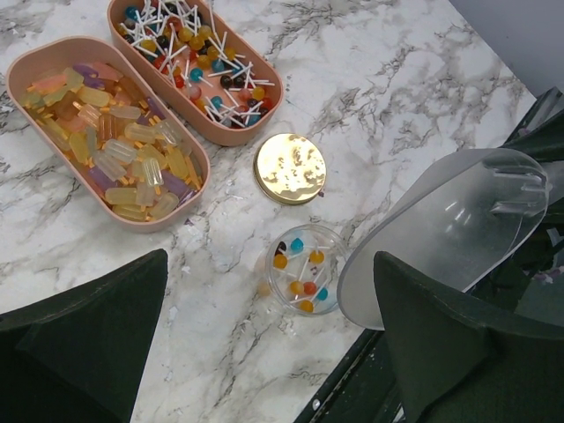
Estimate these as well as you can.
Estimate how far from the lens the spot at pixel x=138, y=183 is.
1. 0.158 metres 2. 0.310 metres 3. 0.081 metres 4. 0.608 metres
2. 0.310 metres

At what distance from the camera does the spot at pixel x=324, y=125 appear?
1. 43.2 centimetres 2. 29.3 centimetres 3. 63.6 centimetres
1. 43.2 centimetres

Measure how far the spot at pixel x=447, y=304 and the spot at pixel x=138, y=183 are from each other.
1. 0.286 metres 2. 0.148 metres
1. 0.286 metres

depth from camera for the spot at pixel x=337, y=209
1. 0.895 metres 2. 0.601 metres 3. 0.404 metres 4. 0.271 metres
3. 0.404 metres

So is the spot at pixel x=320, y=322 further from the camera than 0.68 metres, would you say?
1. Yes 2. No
2. No

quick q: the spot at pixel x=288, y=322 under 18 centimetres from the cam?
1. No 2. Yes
1. No

